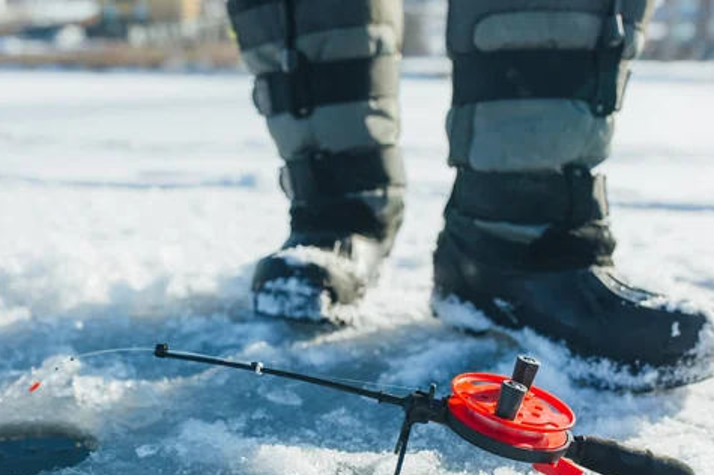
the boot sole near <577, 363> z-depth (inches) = 41
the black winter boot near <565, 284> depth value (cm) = 109
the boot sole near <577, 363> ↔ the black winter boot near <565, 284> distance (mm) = 85
